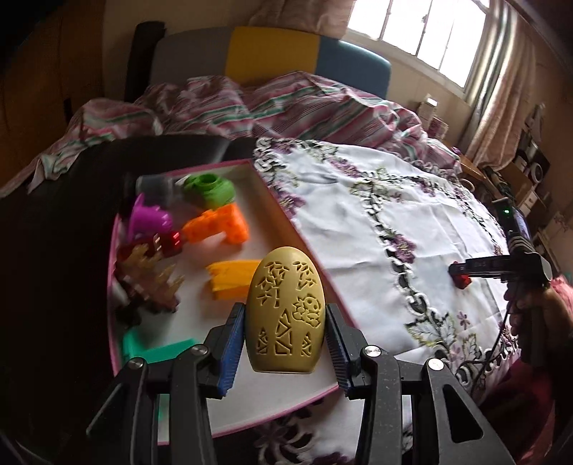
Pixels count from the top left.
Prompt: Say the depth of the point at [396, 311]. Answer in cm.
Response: 22.3

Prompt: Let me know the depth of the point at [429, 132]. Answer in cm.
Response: 100.5

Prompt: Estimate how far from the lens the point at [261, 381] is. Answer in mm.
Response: 154

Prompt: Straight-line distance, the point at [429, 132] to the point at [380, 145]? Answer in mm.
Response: 869

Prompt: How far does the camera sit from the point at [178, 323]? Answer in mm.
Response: 172

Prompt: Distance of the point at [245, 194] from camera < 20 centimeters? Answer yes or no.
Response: no

